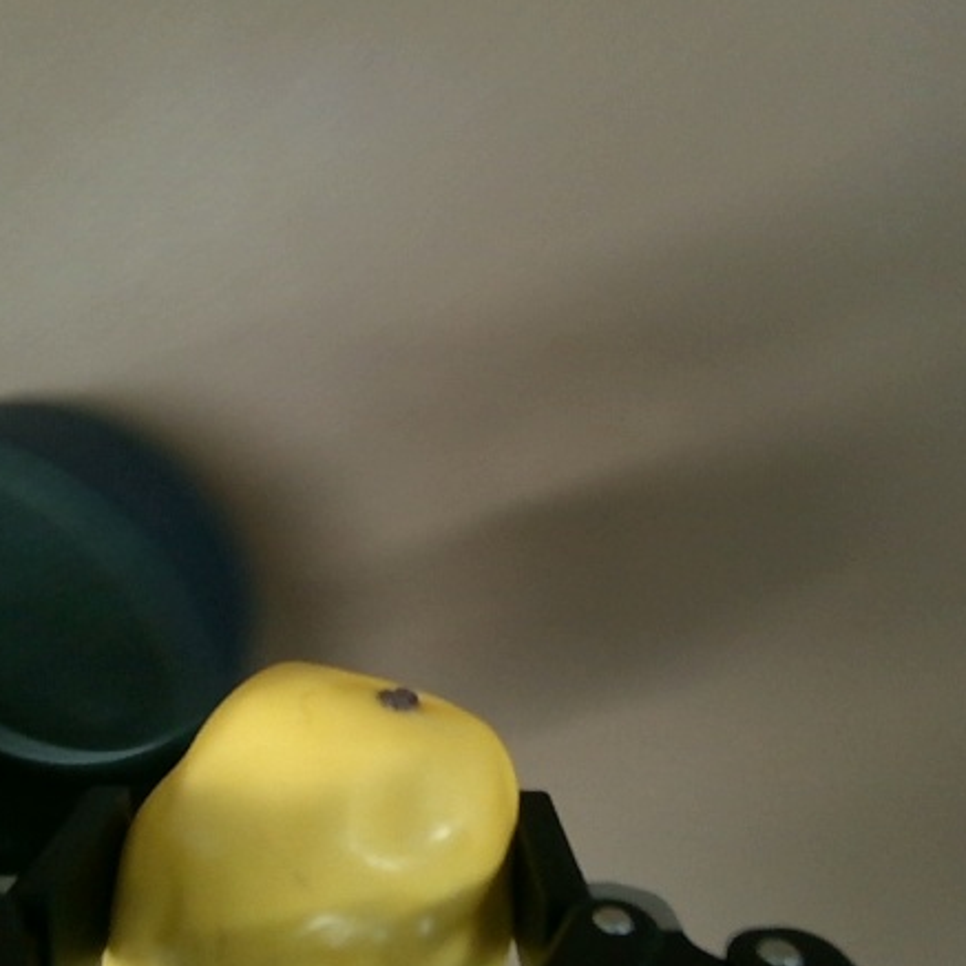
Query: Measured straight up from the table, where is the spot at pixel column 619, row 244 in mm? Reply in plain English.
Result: The spot at pixel column 619, row 244 is 0 millimetres above the table.
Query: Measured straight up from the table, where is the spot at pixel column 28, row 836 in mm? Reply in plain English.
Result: The spot at pixel column 28, row 836 is 40 millimetres above the table.
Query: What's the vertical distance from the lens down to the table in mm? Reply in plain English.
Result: The lens's height over the table is 297 millimetres.
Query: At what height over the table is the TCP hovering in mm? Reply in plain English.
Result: The fingertips are 161 millimetres off the table.
